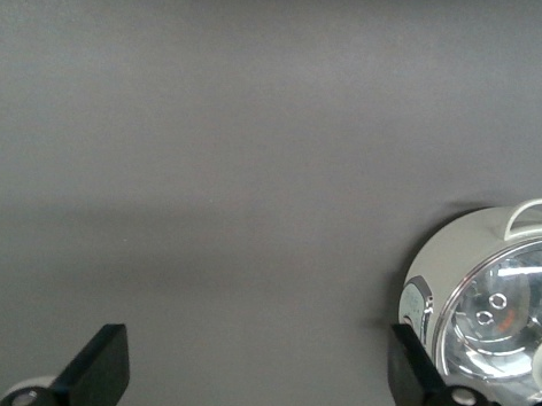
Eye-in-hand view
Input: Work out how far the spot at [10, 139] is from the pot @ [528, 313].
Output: 63.1 cm
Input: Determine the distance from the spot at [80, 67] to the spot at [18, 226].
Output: 21.9 cm
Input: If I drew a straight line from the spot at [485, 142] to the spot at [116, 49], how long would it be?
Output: 45.3 cm
